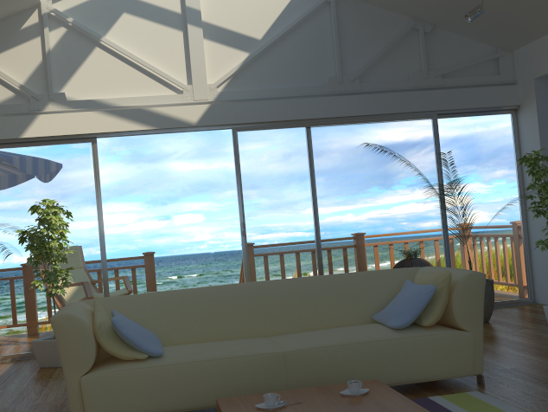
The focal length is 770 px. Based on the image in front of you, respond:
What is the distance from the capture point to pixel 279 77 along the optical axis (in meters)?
7.44

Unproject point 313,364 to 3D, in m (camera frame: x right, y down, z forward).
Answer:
(0.21, 0.86, 4.16)

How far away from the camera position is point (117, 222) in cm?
1351

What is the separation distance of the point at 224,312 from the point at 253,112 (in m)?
2.97

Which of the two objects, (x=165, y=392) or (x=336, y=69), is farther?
(x=336, y=69)

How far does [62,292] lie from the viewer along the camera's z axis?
630 cm

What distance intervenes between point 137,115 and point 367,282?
3.13 metres

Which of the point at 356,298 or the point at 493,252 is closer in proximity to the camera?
the point at 356,298

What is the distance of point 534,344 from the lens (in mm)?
5523

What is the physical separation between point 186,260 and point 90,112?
6.97 m

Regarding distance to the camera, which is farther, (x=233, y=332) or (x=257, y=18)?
(x=257, y=18)

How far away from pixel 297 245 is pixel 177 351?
3.27 metres

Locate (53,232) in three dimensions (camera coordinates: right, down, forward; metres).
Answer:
(-1.84, 0.22, 6.37)

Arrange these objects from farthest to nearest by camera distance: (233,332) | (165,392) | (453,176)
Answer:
(453,176), (233,332), (165,392)

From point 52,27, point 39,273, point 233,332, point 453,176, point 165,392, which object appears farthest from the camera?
point 453,176

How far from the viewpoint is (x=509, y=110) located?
783 centimetres

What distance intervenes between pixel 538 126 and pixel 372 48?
1.79m

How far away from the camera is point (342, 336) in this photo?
431 centimetres

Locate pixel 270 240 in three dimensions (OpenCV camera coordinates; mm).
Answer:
(-30, 327, 7337)

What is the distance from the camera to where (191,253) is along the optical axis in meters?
13.8

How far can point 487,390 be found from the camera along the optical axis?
4243mm

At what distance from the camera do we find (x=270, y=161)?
24.2 feet

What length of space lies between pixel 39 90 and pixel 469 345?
465 cm
